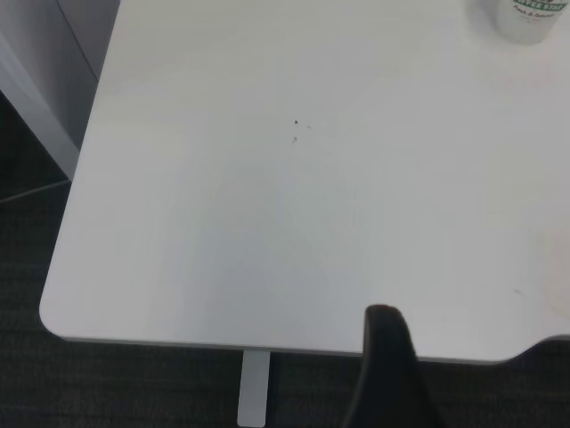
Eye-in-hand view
Prompt: how much further is the surface at (x=137, y=373) than the surface at (x=479, y=356) from the cam
Response: 947 millimetres.

Prompt: Is the surface at (x=465, y=312) nearer than 1100 millimetres to the camera or not? Yes or no?
Response: Yes.

Prompt: ok so the surface at (x=166, y=399) and the surface at (x=7, y=30), which one is further away from the camera in this shot
Response: The surface at (x=166, y=399).

